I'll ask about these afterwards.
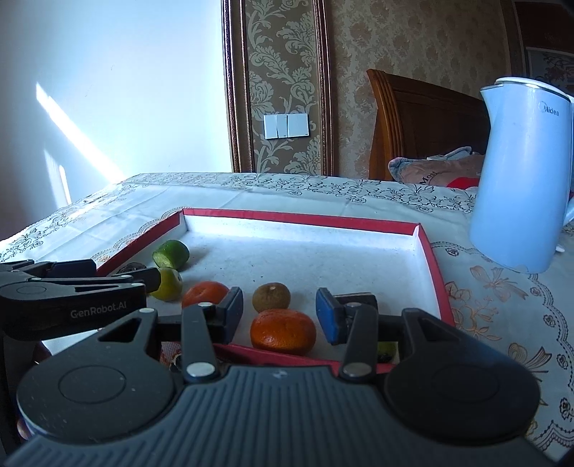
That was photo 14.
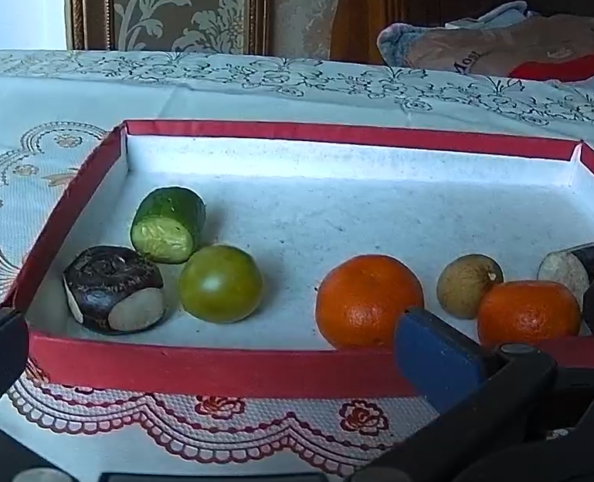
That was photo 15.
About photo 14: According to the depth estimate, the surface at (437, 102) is 1.143 m from the camera.
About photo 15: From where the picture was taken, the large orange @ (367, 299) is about 0.219 m away.
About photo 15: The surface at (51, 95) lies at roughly 0.476 m from the camera.
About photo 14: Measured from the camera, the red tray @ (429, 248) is 0.235 m away.
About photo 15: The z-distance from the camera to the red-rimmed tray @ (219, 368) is 0.194 m.
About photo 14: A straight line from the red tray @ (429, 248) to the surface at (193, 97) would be 0.895 m long.
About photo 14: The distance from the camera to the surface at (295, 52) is 0.854 m.
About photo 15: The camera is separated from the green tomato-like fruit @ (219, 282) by 0.230 m.
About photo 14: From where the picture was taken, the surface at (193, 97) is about 0.838 m away.
